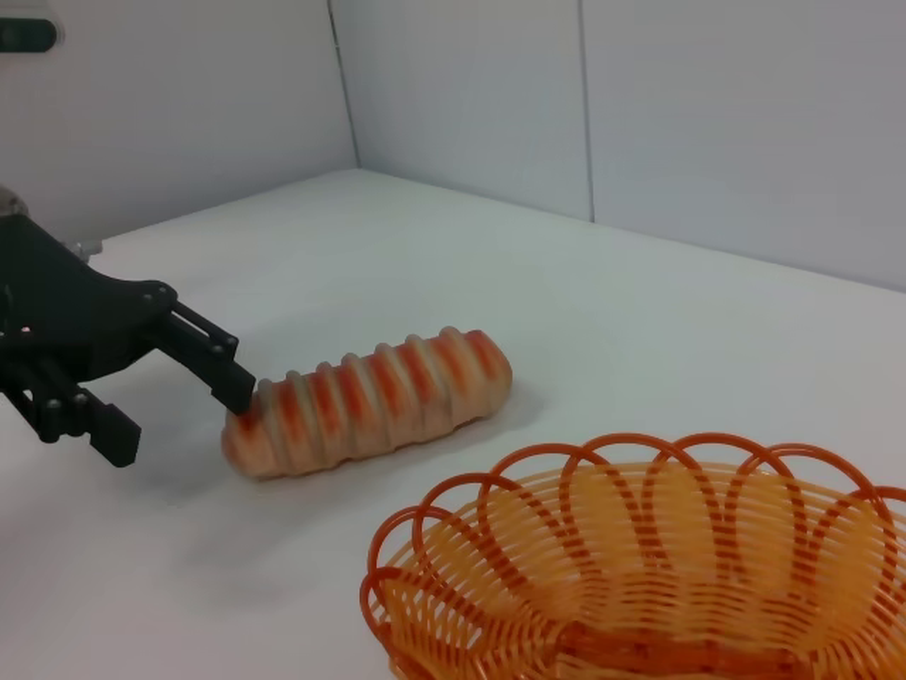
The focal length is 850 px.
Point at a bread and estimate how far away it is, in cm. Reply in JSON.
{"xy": [370, 403], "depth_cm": 41.2}
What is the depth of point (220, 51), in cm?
93.1
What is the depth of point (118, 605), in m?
0.357
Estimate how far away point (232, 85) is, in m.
0.950
